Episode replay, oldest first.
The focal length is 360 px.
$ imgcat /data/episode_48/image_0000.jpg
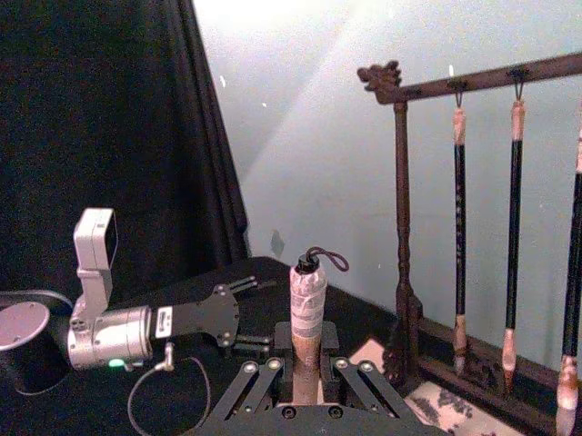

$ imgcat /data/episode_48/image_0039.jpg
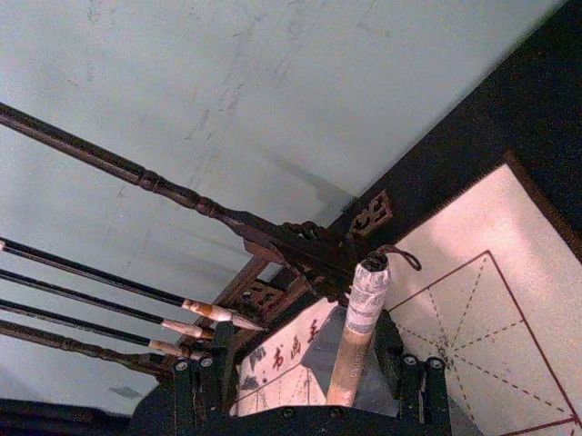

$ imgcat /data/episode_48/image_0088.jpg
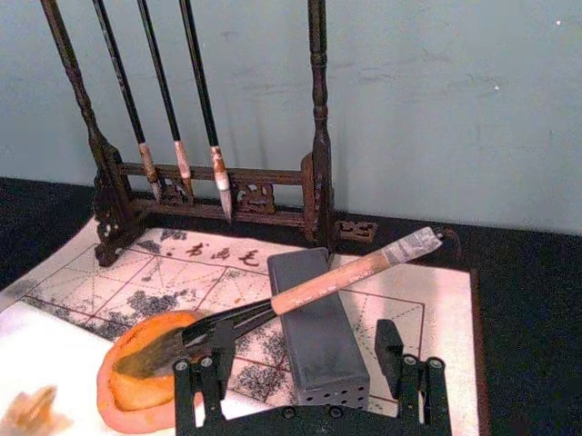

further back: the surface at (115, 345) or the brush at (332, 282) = The surface at (115, 345)
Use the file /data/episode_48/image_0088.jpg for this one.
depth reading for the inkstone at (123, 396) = 10.2 inches
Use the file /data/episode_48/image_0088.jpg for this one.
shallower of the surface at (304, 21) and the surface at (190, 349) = The surface at (190, 349)
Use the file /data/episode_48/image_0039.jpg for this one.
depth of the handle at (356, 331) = 6.4 inches
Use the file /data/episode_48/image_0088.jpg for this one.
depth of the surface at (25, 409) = 10.8 inches
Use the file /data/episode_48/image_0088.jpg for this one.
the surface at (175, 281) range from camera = 15.1 inches
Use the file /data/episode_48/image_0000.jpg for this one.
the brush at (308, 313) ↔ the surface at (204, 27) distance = 37.1 inches
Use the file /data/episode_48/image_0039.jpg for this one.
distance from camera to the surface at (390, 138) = 13.8 inches
